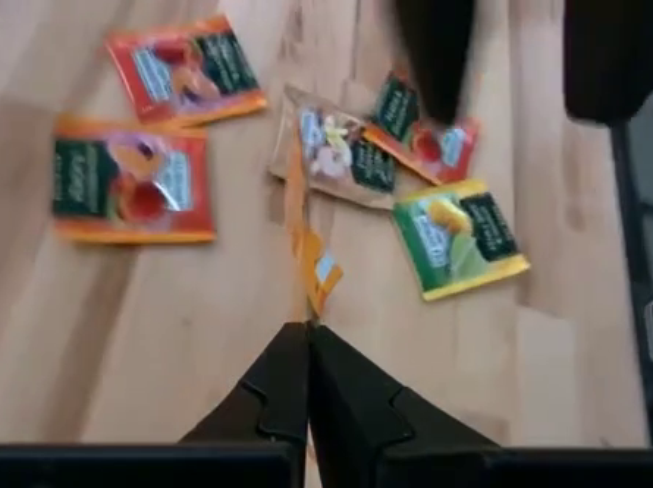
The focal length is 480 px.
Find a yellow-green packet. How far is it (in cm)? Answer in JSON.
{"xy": [458, 236], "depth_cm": 28.2}
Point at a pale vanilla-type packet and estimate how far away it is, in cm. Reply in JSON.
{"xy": [349, 169], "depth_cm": 27.4}
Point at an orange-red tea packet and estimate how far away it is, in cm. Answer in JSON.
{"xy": [190, 82], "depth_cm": 26.3}
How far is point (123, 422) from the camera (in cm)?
20.2
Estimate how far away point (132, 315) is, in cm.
21.8
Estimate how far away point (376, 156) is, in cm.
28.5
